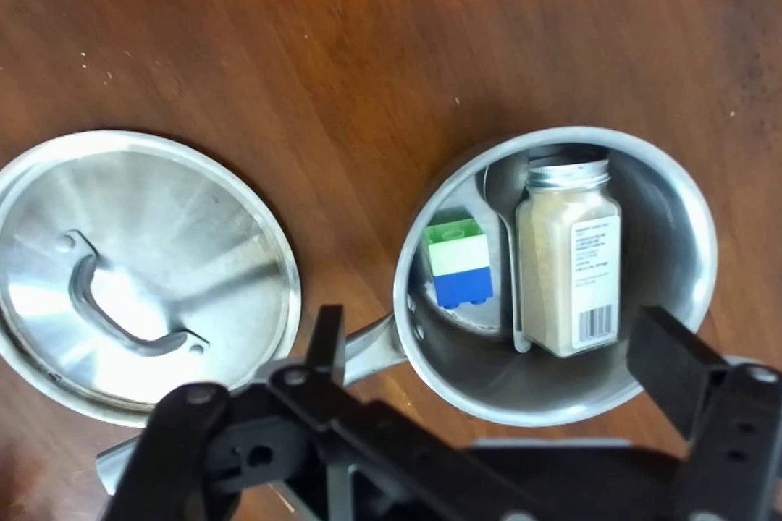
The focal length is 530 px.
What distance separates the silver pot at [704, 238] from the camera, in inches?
9.8 inches

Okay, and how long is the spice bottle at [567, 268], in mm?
102 millimetres

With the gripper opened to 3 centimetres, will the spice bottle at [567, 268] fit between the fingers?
no

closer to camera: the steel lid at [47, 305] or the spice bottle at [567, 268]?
the spice bottle

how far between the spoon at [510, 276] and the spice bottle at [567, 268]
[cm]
4.3 centimetres

